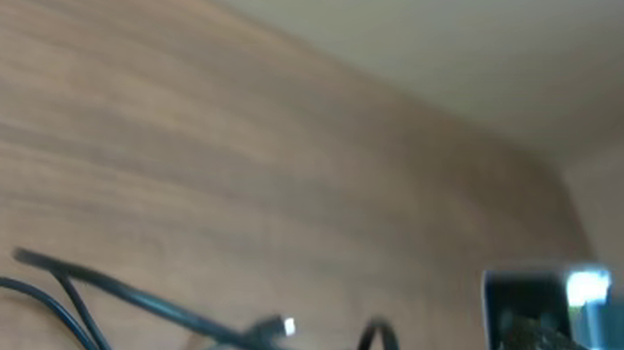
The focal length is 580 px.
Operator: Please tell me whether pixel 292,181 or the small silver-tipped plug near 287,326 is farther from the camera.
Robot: The more distant is pixel 292,181.
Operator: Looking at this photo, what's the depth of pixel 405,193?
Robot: Pixel 405,193 sits about 68.4 cm away.
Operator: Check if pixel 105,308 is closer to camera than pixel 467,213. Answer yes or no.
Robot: yes
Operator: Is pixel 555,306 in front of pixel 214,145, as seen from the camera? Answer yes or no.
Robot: yes
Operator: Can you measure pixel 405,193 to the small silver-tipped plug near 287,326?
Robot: About 26.4 cm.
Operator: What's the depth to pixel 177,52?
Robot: Approximately 52.6 cm.
